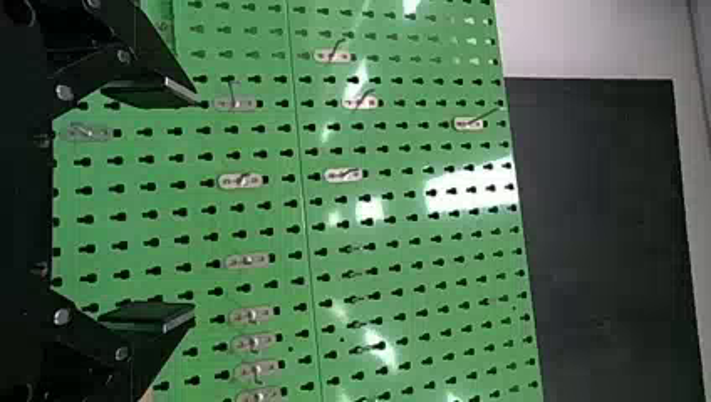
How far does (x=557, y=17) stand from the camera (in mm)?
1285

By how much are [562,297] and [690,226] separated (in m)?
0.648

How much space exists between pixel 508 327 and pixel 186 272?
693mm

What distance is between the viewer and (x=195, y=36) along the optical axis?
0.678 metres

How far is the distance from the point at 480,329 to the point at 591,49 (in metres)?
1.160

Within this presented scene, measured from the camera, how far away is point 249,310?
0.679m

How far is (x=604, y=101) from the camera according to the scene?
4.425 ft

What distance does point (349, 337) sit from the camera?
0.728 meters

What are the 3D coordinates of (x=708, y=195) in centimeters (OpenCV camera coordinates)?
(140.6, -3.3, 142.7)

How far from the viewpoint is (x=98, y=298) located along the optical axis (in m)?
0.608

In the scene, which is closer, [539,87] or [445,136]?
[445,136]

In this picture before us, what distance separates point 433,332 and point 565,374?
806mm

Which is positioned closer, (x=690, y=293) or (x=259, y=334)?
(x=259, y=334)

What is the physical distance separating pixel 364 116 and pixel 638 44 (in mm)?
1323

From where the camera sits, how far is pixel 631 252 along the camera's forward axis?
1339 millimetres

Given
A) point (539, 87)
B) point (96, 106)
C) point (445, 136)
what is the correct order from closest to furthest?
point (96, 106)
point (445, 136)
point (539, 87)

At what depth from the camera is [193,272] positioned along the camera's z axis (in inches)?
25.57

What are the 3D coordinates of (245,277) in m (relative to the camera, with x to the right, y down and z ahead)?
(-0.203, 0.138, 0.675)

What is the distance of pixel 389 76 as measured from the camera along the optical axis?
77.8 cm

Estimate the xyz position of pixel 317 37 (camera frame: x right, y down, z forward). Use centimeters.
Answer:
(-7.6, -34.2, 74.2)

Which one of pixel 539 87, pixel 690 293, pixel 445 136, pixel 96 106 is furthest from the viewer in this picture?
pixel 690 293

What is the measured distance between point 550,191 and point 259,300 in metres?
1.072
